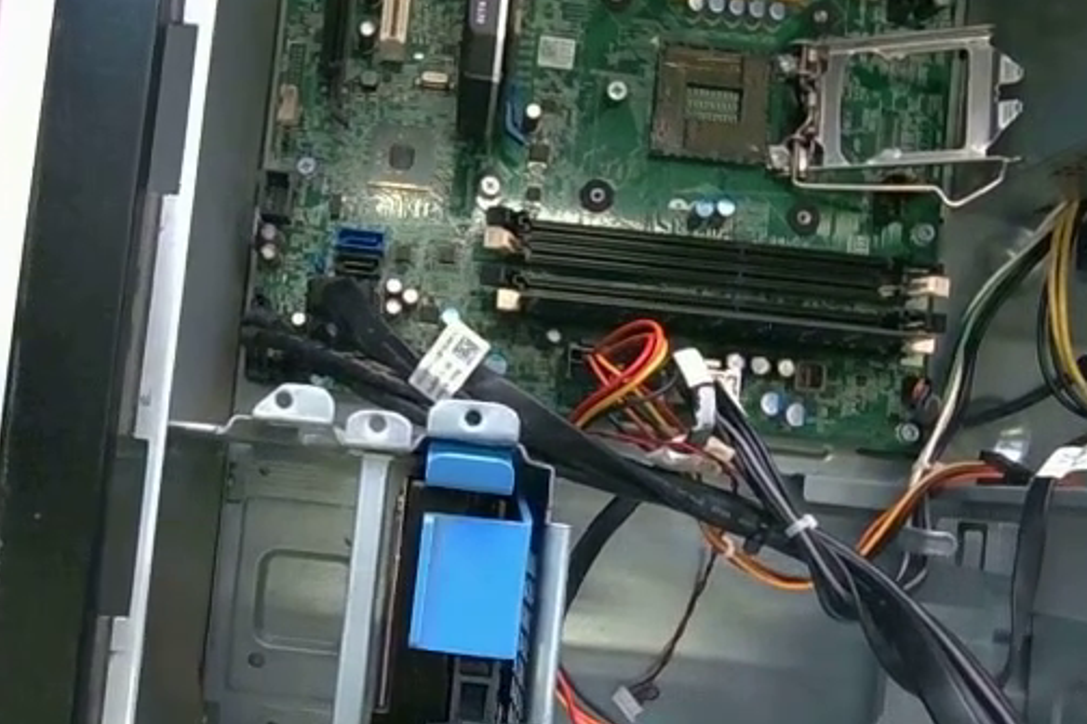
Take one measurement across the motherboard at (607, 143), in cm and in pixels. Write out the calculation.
Actual span ≈ 23.6 cm
Opposite edges: (273, 102), (942, 184)
Apparent span = √((942 − 273)² + (184 − 102)²) = 674 px
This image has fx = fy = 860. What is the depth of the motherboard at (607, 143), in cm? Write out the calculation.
Depth = focal length × actual span / apparent span = 860 × 23.6 / 674 = 30.1 cm
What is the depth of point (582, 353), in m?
0.28
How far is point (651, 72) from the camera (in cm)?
30.9
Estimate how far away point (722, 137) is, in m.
0.31
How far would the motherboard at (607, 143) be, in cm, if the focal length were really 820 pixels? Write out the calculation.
Depth = focal length × actual span / apparent span = 820 × 23.6 / 674 = 28.7 cm
